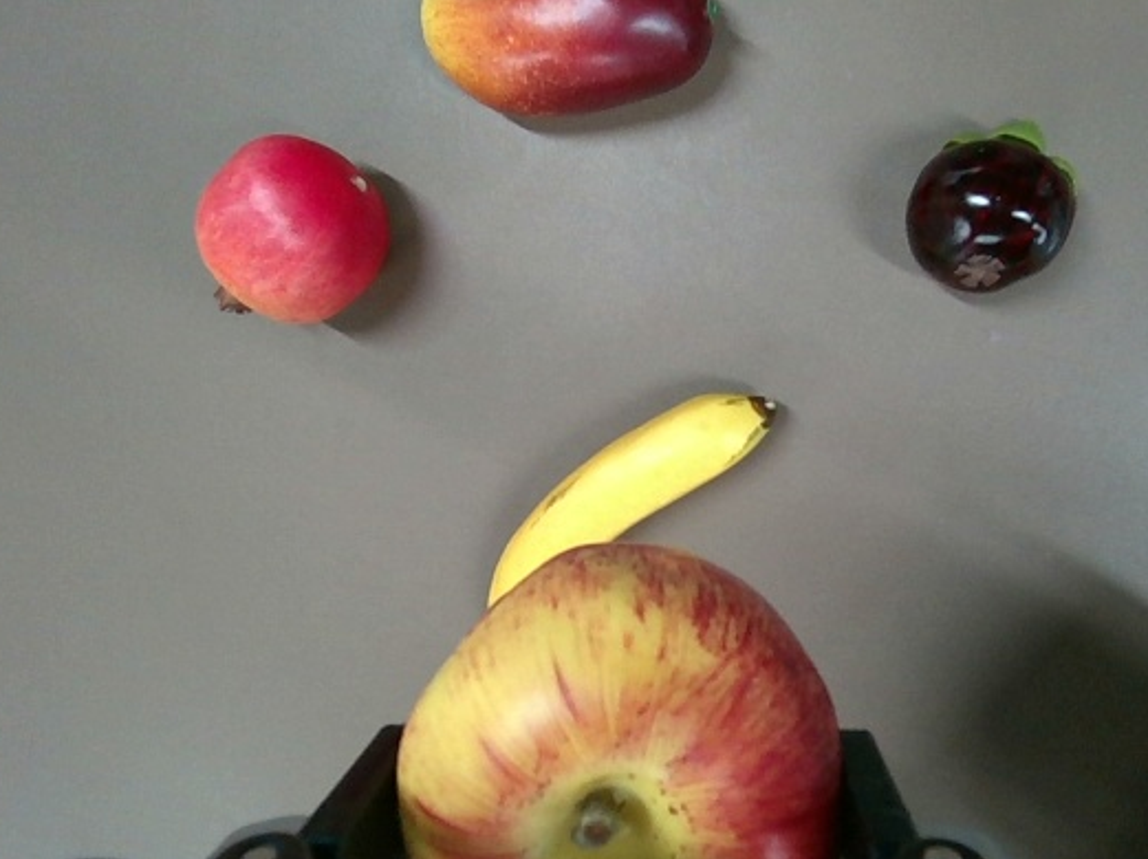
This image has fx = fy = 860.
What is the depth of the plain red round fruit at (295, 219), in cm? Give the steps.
Real size ≈ 7.7 cm
Opposite edges: (269, 317), (317, 143)
Apparent size = √((317 - 269)² + (317 - 143)²) = 180 px
Distance from the camera = focal length · real size / apparent size = 860 · 7.7 / 180 = 36.8 cm
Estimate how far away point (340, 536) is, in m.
0.448
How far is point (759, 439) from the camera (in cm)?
37.4
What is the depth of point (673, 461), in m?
0.369
